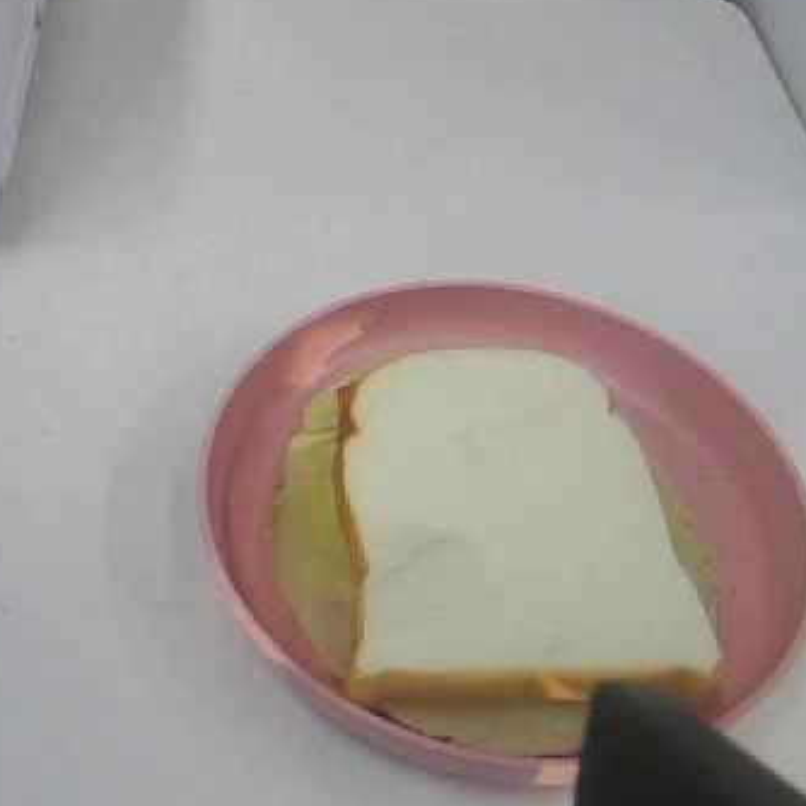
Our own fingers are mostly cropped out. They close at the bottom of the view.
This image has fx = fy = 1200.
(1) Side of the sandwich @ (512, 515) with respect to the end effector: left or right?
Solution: I'm going with right.
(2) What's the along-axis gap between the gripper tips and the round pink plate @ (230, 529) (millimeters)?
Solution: 287 millimeters along the approach axis.
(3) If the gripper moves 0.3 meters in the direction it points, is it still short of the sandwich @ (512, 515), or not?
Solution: No.
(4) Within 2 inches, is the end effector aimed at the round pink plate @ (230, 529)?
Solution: No.
